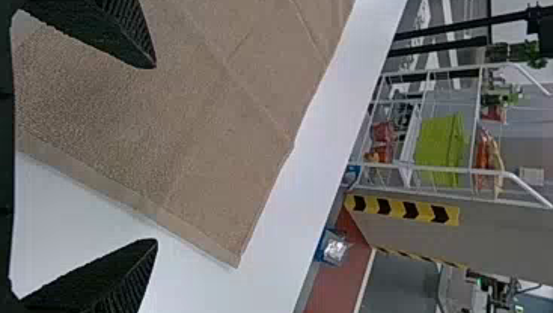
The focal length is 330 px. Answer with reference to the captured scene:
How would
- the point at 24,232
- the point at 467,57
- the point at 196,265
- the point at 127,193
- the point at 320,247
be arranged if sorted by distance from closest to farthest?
the point at 24,232
the point at 127,193
the point at 196,265
the point at 320,247
the point at 467,57

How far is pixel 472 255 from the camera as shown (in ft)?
7.565

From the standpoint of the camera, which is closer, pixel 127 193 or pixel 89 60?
pixel 89 60

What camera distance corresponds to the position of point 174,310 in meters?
0.369

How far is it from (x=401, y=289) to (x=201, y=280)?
408.7 cm

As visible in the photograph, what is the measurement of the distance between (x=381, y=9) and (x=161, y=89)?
2.238ft

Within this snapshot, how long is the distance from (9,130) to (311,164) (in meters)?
0.500

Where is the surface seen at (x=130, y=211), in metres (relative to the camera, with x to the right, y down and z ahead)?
(-0.142, 0.053, 0.323)

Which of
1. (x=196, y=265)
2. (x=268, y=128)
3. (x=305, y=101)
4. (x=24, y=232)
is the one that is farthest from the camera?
(x=305, y=101)

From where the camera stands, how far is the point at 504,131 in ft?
7.211

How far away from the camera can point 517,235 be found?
190.9cm

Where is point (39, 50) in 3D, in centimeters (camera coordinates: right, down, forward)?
(-18.4, -8.3, 25.8)

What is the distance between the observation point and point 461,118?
6.082ft

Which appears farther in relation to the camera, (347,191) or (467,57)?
(467,57)

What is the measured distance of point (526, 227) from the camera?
1829 millimetres

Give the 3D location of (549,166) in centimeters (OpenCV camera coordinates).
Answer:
(168.5, 6.1, 194.4)

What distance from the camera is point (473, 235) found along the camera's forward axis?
211.5 centimetres

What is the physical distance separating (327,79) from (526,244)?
6.806 ft

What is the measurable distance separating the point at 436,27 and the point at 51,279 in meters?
2.389

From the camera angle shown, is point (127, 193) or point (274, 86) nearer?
point (127, 193)

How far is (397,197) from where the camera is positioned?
89.76 inches

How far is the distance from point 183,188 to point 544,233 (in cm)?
220.5

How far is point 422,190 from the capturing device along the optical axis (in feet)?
5.756
